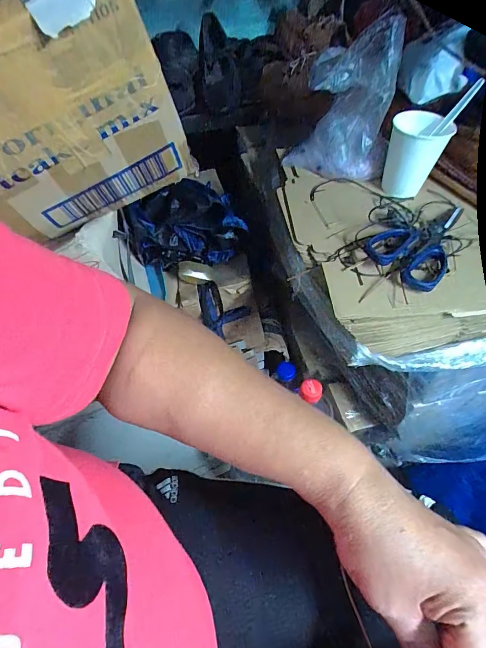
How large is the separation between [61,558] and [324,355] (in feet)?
1.771

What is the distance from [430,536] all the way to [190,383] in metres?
0.159

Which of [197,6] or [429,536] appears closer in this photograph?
[429,536]

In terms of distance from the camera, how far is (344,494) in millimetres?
211

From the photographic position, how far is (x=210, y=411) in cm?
23.5

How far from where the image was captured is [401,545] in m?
0.196

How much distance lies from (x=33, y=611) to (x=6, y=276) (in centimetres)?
13.5

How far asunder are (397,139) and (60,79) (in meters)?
0.374

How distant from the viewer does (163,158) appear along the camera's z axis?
41.1 cm

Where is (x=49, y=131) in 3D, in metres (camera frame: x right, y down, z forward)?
(-0.171, -0.170, 0.330)

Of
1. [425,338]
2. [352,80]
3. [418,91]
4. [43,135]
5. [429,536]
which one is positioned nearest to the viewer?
[429,536]

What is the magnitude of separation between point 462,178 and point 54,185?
0.503m

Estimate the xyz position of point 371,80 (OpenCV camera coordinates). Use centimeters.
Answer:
(15.7, -29.8, 45.6)

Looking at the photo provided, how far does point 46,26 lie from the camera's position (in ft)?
0.865

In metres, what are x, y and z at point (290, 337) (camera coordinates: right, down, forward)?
(0.086, 0.024, 0.668)

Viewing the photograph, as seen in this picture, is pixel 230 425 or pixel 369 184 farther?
pixel 369 184

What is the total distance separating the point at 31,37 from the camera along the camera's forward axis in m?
0.271

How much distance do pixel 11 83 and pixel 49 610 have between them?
1.141 ft

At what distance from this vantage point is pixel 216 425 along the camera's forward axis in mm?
236

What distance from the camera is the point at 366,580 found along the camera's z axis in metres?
0.201

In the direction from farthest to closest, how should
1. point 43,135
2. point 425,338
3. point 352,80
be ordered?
point 352,80 > point 425,338 > point 43,135

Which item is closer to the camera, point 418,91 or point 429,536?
point 429,536

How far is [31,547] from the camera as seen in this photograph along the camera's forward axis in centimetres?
12.8
